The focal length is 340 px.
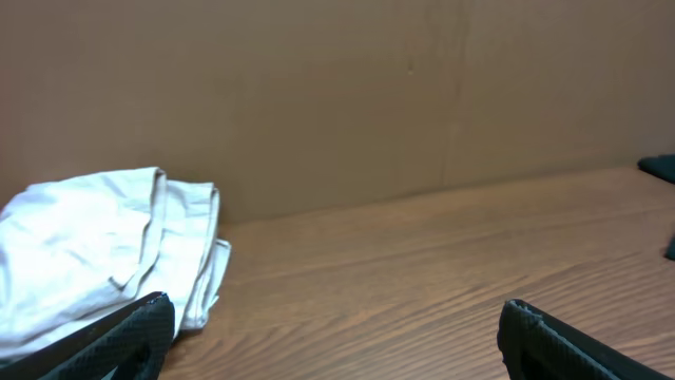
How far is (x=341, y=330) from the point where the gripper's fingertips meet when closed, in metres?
0.327

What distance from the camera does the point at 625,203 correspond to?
0.632 m

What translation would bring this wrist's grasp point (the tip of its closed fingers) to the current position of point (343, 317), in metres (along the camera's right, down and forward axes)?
(0.006, 0.119, 0.318)

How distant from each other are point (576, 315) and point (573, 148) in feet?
1.534

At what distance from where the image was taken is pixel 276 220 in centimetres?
61.3

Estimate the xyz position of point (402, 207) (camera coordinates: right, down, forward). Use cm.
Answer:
(11.8, 3.1, 64.1)

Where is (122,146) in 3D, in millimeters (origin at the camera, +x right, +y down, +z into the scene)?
(-313, -64, 492)

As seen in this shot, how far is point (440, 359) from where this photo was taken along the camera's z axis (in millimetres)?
359

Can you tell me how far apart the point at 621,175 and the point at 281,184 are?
0.728 metres

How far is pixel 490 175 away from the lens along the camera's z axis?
71.3 centimetres

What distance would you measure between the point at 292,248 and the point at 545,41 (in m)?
0.561

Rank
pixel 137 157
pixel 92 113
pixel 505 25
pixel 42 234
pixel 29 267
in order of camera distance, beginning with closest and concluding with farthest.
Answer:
pixel 29 267 → pixel 42 234 → pixel 92 113 → pixel 137 157 → pixel 505 25

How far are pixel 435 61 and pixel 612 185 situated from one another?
1.553 feet

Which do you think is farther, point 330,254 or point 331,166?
point 331,166

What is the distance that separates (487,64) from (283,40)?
0.351 metres

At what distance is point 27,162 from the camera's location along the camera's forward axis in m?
0.472

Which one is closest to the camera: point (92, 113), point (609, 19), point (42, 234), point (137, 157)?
point (42, 234)

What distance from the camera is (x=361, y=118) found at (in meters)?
0.569

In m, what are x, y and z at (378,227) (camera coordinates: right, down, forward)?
(0.066, 0.062, 0.585)

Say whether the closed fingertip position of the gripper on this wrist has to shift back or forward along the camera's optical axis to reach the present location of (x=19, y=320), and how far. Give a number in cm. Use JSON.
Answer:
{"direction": "forward", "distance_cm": 20.3}

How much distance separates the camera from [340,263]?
1.647 ft

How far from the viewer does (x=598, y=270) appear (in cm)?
47.2

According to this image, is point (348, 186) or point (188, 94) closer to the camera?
point (188, 94)

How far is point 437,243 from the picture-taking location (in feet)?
1.775

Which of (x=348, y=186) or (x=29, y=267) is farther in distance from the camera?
(x=348, y=186)

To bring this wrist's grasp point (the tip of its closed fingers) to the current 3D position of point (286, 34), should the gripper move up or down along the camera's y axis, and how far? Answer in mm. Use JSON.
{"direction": "up", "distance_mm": 251}

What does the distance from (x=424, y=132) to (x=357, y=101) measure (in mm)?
146
